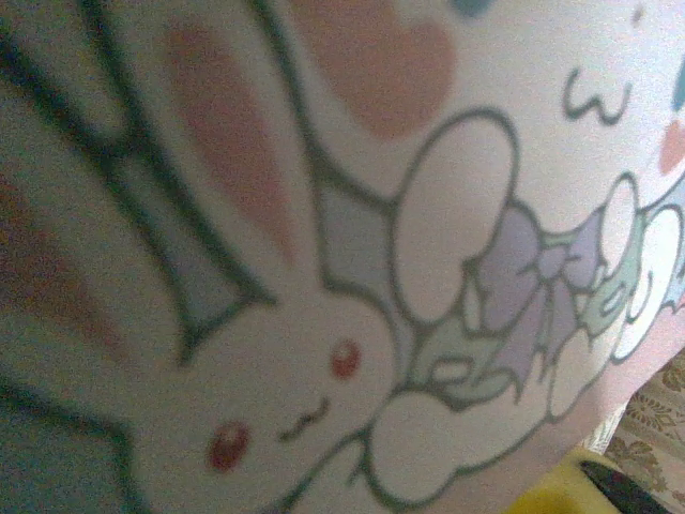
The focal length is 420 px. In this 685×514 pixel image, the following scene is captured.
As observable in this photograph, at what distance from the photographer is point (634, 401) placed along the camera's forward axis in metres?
0.51

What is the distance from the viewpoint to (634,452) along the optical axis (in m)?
0.50

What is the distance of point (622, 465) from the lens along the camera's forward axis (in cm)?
50.3
